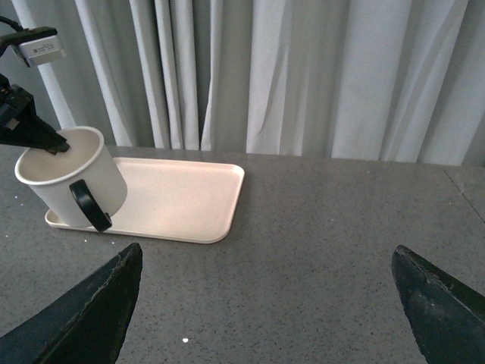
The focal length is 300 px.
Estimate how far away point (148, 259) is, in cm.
42.5
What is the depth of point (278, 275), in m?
0.398
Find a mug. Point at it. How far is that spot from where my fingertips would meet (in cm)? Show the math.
Where the fingertips would meet: pixel (266, 253), depth: about 10.0 cm
Mug: pixel (79, 182), depth: about 32.4 cm
Ahead = object depth - fingertip depth = 32.4 - 10.0 = 22.4 cm
Right of the fingertips: about -18.4 cm
Down from the fingertips: about -2.6 cm
Total distance = sqrt(ahead^2 + right^2 + down^2) = sqrt(22.4^2 + (-18.4)^2 + (-2.6)^2) = 29.1 cm
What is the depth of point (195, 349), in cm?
31.6
